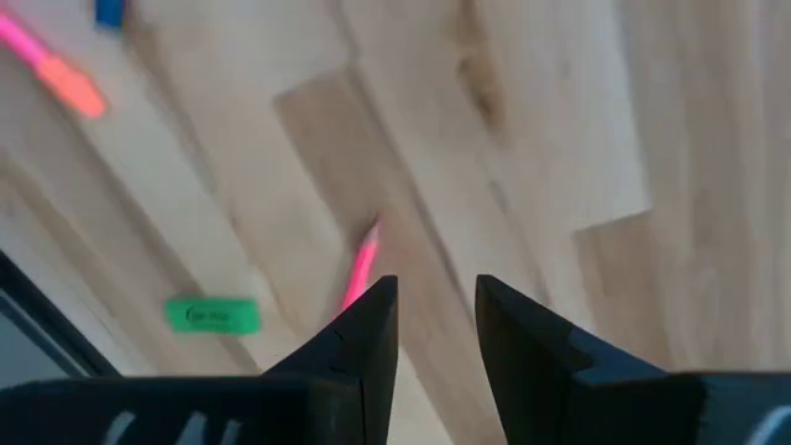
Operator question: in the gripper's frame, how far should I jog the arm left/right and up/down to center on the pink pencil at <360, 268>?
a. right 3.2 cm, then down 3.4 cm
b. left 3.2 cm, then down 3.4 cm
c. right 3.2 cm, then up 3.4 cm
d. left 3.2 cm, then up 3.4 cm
b. left 3.2 cm, then down 3.4 cm

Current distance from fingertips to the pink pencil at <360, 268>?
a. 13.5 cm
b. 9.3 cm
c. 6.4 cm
b. 9.3 cm

